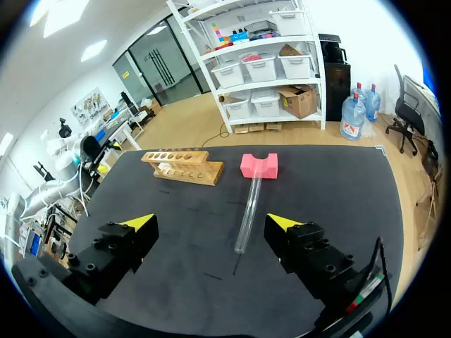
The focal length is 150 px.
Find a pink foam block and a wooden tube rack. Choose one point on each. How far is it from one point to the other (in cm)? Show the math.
Pink foam block: at (270, 165), depth ≈ 30.0 cm
Wooden tube rack: at (202, 172), depth ≈ 38.7 cm
Gap in the image plane ≈ 15.0 cm
Depth gap = 38.7 − 30.0 = 8.7 cm
Straight-line distance = √(gap in the image plane² + depth gap²) = √(15.0² + 8.7²) = 17.3 cm
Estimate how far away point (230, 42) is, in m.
1.08
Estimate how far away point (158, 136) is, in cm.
267.9
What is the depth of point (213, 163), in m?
0.40
